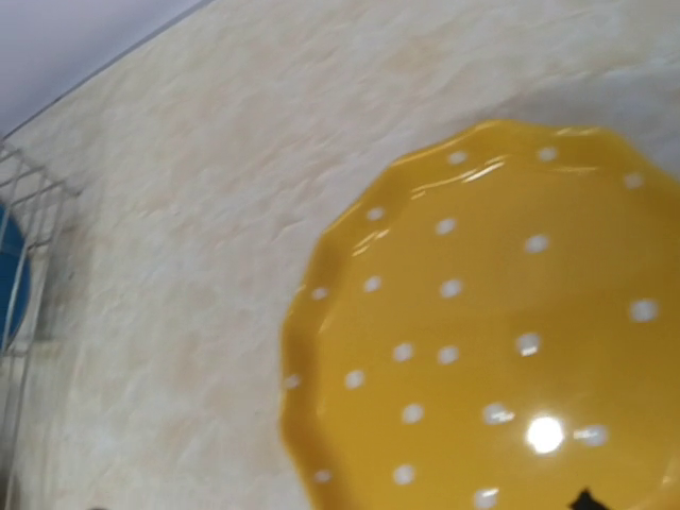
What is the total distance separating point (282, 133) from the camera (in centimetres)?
37.8

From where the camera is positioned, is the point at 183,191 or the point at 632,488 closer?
the point at 632,488

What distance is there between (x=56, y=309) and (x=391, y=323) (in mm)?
377

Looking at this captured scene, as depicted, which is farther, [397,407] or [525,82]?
[525,82]

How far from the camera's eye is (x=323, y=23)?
15.39 inches

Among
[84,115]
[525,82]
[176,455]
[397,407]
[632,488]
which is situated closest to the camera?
[632,488]

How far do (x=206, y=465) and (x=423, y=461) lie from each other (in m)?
0.175

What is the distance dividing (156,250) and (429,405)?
0.916ft

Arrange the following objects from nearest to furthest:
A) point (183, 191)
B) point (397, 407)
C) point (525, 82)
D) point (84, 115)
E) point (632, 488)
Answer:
point (632, 488), point (397, 407), point (525, 82), point (183, 191), point (84, 115)

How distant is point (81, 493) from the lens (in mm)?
388

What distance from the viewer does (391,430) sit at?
0.220 metres

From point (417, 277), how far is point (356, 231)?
1.60 inches

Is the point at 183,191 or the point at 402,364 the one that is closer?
the point at 402,364

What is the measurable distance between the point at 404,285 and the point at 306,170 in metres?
0.141

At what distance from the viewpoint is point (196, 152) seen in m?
0.427

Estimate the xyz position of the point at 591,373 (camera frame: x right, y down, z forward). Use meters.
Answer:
(0.091, 0.042, 0.179)

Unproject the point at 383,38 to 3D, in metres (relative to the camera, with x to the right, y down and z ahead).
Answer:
(0.033, -0.147, 0.353)

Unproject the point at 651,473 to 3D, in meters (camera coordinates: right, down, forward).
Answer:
(0.102, 0.070, 0.152)

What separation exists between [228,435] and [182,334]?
3.37 inches

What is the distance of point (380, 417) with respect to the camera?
225 mm

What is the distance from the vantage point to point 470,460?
19.5 centimetres

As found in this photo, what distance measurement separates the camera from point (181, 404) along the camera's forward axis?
0.354m

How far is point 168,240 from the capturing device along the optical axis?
413 mm
